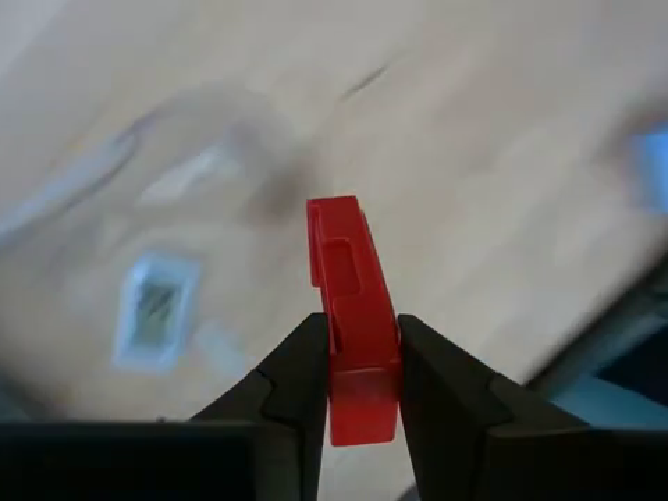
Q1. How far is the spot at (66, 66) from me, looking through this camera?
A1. 239 millimeters

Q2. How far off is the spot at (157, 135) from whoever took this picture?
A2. 255 millimeters

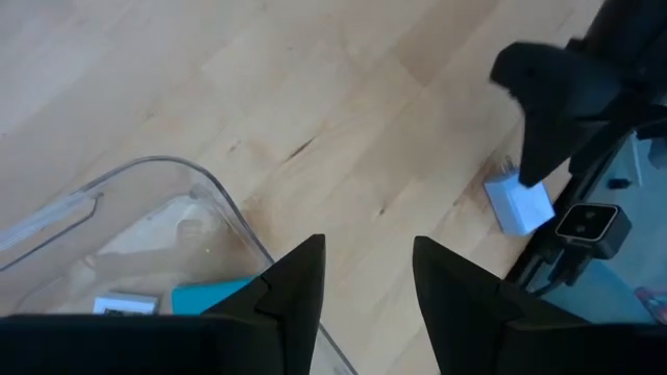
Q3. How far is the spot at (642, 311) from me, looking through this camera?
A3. 381 millimeters

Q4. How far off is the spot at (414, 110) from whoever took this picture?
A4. 310 millimeters

